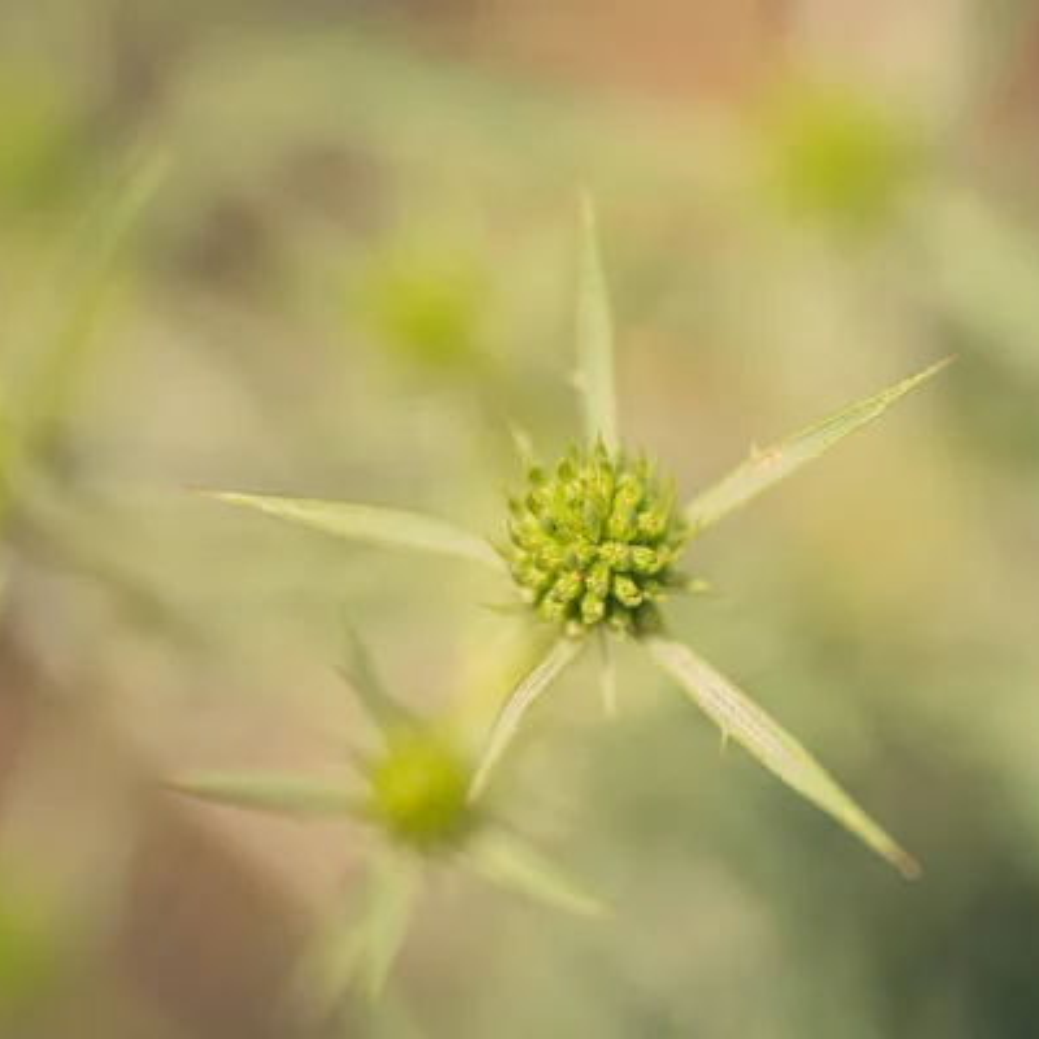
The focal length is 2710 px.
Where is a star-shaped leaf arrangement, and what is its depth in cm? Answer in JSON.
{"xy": [619, 554], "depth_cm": 13.8}
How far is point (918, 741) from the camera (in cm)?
21.2
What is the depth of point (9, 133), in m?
0.233
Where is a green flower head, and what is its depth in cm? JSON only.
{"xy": [406, 827], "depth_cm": 15.7}
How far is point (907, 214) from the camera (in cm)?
20.5
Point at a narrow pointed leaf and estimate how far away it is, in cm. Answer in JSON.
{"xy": [372, 525], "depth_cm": 13.2}
